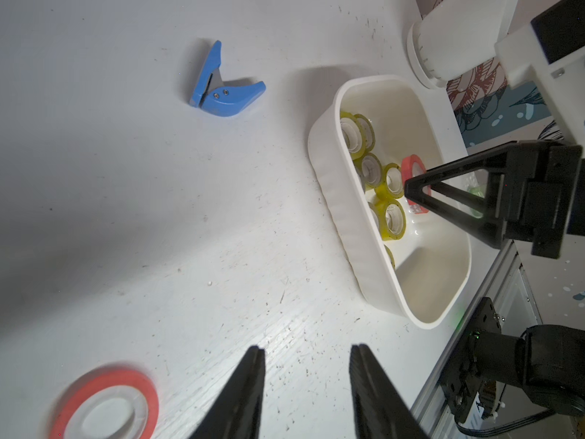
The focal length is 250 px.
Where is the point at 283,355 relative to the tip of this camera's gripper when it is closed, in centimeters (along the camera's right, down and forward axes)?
(-1.4, 6.6, 13.0)

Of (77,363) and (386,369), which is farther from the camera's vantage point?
(386,369)

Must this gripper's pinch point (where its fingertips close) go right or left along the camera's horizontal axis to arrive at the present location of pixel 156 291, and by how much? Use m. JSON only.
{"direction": "left", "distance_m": 0.103}

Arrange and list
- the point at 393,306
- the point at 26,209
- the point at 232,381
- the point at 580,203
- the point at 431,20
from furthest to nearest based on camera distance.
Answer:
the point at 431,20
the point at 393,306
the point at 26,209
the point at 580,203
the point at 232,381

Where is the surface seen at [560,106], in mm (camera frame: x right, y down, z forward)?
(161, -64, 135)

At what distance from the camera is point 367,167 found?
0.964 feet

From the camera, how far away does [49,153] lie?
0.17 metres

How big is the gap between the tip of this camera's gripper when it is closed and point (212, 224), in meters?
0.14

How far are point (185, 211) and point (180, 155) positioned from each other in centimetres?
4.3

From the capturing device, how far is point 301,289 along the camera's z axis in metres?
0.24

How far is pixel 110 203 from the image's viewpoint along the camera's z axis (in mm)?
178

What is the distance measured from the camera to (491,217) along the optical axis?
0.15m

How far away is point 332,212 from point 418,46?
0.34 metres

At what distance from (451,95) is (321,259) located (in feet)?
1.77

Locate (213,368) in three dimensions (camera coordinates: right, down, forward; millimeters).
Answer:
(-59, 106, 195)

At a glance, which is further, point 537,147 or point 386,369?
point 386,369

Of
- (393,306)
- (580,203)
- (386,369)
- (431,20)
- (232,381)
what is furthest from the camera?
(431,20)

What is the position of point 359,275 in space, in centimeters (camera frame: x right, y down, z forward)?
(7.4, 5.8, 26.7)

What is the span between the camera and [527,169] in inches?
5.45

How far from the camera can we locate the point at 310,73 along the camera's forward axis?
0.958 ft

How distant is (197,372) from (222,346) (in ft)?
0.07

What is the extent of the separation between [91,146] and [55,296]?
9.2 cm

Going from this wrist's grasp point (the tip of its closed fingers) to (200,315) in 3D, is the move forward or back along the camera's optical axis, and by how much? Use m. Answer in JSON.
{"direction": "forward", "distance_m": 0.100}

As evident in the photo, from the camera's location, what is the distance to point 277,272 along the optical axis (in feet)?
0.77

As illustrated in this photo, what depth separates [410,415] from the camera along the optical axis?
63 millimetres

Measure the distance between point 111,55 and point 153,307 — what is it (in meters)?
0.18
